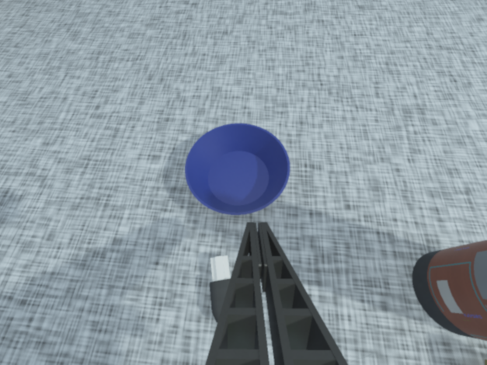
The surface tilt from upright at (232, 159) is 90 deg.
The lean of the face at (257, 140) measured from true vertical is 32 deg.
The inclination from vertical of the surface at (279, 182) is 31 deg.
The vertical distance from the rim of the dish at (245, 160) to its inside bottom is 2.0 centimeters.
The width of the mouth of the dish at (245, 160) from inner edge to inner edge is 7.6 centimeters.
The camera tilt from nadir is 25 deg.
